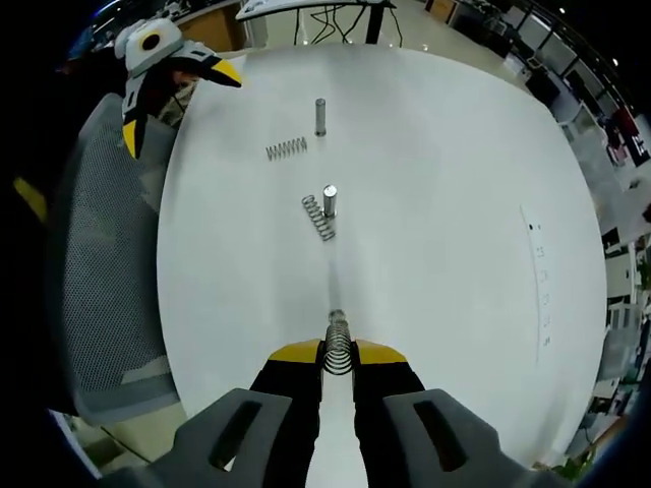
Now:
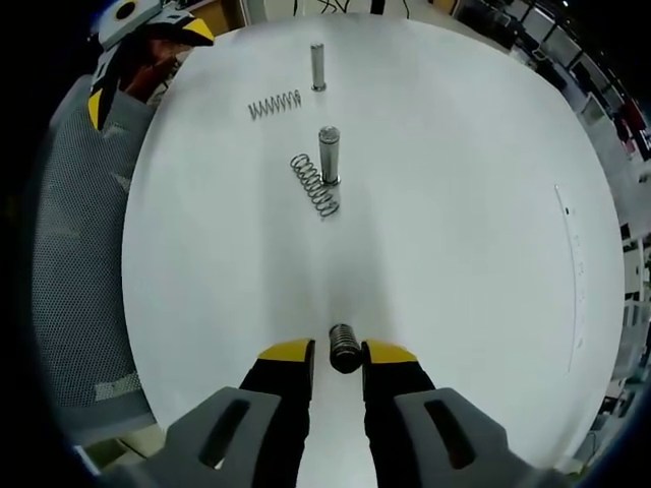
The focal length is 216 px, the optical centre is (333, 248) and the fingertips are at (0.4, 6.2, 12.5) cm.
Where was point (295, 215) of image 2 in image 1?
[301, 241]
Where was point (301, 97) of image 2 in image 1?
[307, 143]
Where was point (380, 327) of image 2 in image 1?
[366, 330]
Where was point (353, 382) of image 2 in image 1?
[344, 383]
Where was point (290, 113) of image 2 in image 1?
[298, 156]
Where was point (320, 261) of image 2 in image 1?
[322, 273]
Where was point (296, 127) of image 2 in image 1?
[303, 170]
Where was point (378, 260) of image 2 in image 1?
[363, 273]
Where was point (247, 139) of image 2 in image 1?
[262, 174]
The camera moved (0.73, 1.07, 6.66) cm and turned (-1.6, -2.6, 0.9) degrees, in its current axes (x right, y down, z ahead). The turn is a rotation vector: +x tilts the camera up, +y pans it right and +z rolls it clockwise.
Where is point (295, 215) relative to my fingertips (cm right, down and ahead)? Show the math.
Match in image 1: (301, 241)
Lens distortion: small
Without the rotation = (301, 241) rotated by (1.6, 2.6, -0.9) degrees = (311, 235)
Shift in y = 235 − 215 = 20 px
Pixels from centre = 235 − 248 = -13 px
Depth = (focal length × move down − pixels from centre × move ahead) / shift = (216 × 1.07 − (-13) × 6.66) / 20 = (231.12 − (-86.58)) / 20 = 317.7 / 20 = 15.9 cm
Right of the camera = (x − centre x) × depth / focal length = (295 − 333) × 15.9 / 216 = -2.8 cm
Down from the camera = (y − centre y) × depth / focal length = (215 − 248) × 15.9 / 216 = -2.4 cm
Offset = (right, down, depth) − fingertips = (-2.8, -2.4, 15.9) − (0.4, 6.2, 12.5) = (-3.2, -8.6, 3.4) cm
Would the fingertips close on that exact spot? no
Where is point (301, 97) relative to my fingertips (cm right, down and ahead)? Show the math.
Match in image 1: (307, 143)
Lens distortion: too large to triangulate
Depth ≈ 18.1 cm
Right of the camera ≈ -3.3 cm
Down from the camera ≈ -15.7 cm
Offset = (right, down, depth) − fingertips = (-3.3, -15.7, 18.1) − (0.4, 6.2, 12.5) = (-3.7, -21.9, 5.6) cm
Would the fingertips close on that exact spot? no
